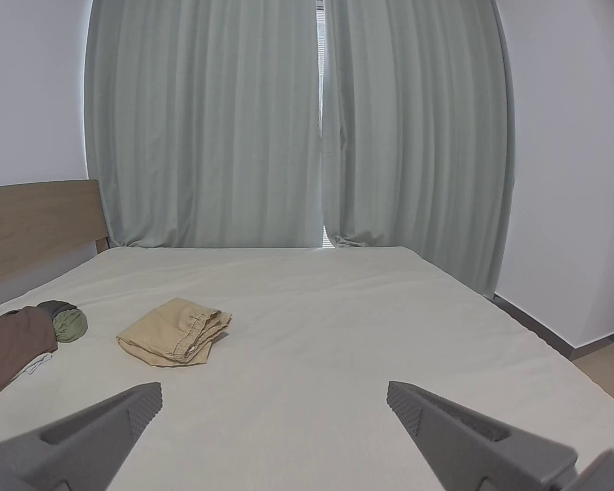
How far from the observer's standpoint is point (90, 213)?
3.765 ft

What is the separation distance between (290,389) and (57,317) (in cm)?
70.3

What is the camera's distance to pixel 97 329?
515 millimetres

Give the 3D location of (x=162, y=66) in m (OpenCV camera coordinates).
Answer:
(-0.829, -1.109, 1.128)

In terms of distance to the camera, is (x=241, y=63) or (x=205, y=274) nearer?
(x=205, y=274)

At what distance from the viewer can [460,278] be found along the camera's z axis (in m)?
1.595

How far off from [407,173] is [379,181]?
0.197 meters

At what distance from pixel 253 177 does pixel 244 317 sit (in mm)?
950

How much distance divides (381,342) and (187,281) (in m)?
0.745

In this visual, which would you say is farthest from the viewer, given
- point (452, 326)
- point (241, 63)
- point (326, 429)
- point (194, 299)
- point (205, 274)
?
point (241, 63)

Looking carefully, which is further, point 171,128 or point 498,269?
point 498,269

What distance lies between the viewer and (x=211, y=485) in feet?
0.720

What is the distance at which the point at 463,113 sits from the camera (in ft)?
4.357

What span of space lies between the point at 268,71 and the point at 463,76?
122.2 cm

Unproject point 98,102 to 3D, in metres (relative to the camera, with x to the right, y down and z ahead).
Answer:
(-1.263, -0.943, 1.068)

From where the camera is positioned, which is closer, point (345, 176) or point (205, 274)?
point (205, 274)

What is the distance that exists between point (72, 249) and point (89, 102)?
0.973 m

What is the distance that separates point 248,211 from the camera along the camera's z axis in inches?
56.21

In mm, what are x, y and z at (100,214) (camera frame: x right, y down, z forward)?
(-1331, -230, 1244)

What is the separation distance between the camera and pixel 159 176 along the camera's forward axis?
4.275ft

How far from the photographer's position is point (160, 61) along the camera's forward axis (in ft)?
3.646

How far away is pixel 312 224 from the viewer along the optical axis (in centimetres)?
146.9

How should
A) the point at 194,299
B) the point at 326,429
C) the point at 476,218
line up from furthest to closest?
the point at 476,218 > the point at 194,299 > the point at 326,429
